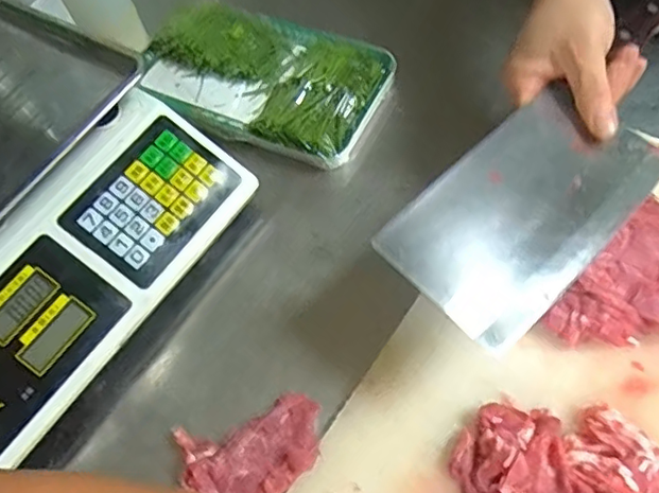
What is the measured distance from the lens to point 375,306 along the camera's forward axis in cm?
47.2

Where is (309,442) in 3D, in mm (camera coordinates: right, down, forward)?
(-13, 131, 413)

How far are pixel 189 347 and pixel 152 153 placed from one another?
0.158 m

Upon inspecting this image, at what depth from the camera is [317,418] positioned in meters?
0.429

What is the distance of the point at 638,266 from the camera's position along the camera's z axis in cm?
43.0

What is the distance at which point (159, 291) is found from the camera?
0.473 meters

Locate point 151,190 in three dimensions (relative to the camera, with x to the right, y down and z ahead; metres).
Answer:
(-0.141, -0.044, 0.487)

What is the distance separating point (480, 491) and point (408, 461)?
0.164 ft

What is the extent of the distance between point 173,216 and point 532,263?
273 millimetres

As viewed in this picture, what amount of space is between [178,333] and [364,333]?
0.153 meters

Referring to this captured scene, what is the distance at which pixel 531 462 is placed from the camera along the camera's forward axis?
386mm

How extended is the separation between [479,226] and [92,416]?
318 mm

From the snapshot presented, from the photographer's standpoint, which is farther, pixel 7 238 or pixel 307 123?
pixel 307 123

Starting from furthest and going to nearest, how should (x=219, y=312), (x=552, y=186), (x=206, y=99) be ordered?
(x=206, y=99) > (x=219, y=312) > (x=552, y=186)

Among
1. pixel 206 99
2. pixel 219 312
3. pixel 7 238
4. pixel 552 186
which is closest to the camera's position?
pixel 552 186

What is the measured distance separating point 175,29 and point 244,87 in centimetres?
10.3

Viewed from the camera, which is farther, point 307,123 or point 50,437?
point 307,123

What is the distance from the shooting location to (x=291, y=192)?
54.7 cm

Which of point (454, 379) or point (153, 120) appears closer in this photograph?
point (454, 379)

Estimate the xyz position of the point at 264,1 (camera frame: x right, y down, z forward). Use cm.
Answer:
(-10.0, -37.7, 94.8)

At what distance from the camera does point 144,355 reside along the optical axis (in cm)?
49.1

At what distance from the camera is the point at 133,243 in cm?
47.3

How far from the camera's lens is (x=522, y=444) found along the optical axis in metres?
0.391
